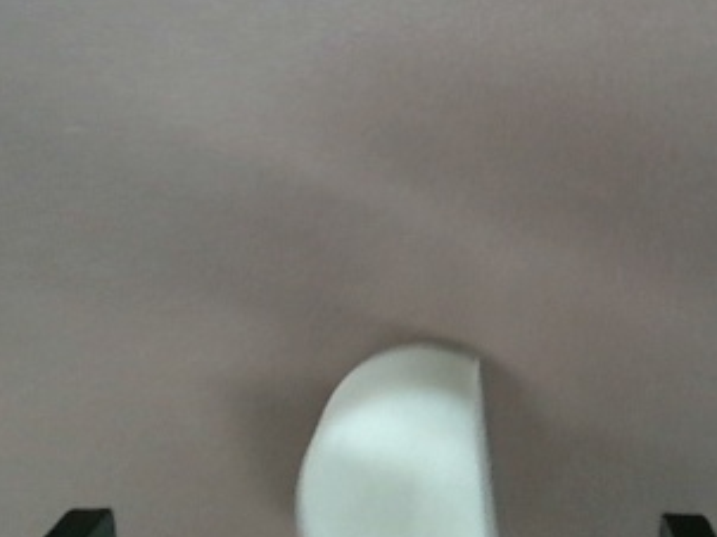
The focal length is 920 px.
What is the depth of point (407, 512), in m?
0.20
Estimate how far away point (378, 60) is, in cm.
21.0
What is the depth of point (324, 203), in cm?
21.7
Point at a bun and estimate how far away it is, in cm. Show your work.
Pixel: (402, 497)
Edges: (294, 513), (493, 493)
Apparent size = √((493 - 294)² + (513 - 493)²) = 200 px
Actual size ≈ 4.4 cm
Distance from the camera = focal length · actual size / apparent size = 920 · 4.4 / 200 = 20.2 cm
